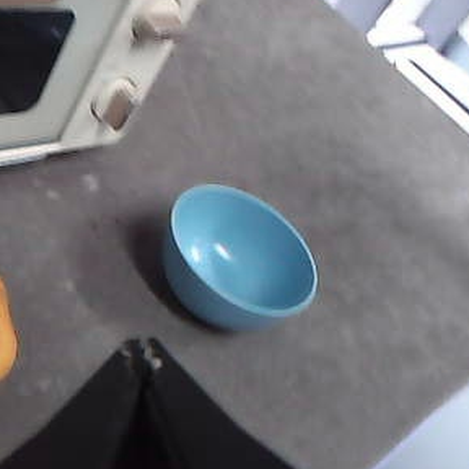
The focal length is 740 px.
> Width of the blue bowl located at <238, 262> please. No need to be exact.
11 cm.
